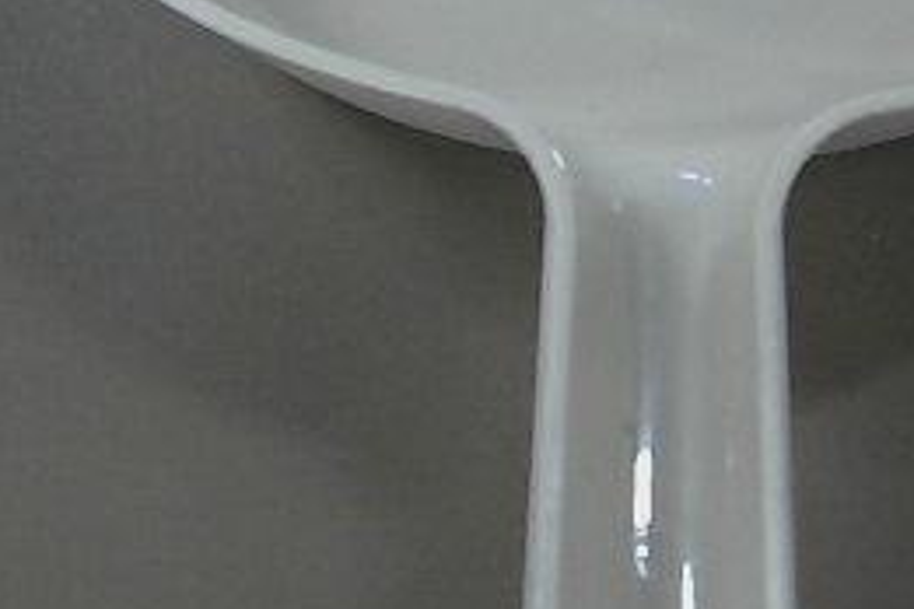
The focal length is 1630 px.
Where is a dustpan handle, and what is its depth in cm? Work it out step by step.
Location: (660, 582)
Edges: (530, 544), (789, 544)
Apparent span = 789 - 530 = 259 px
Physical span ~ 3.0 cm
Distance from the camera = focal length * physical span / apparent span = 1630 * 3.0 / 259 = 18.9 cm
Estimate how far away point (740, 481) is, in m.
0.192
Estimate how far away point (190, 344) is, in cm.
26.5
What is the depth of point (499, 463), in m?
0.261
